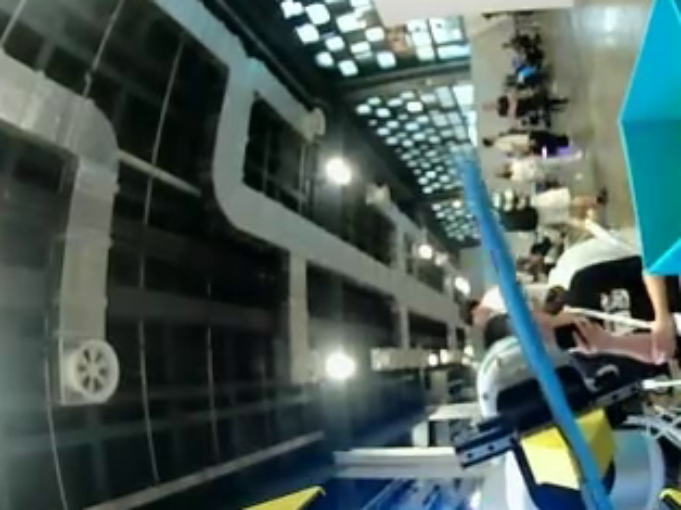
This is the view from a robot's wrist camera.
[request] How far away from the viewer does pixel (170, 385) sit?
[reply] about 520.7 centimetres
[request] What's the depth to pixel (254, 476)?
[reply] about 591.0 centimetres
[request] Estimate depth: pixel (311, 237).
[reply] about 749.2 centimetres
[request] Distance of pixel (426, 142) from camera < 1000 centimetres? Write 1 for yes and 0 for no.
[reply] 1
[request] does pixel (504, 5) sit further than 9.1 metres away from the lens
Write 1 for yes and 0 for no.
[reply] 0
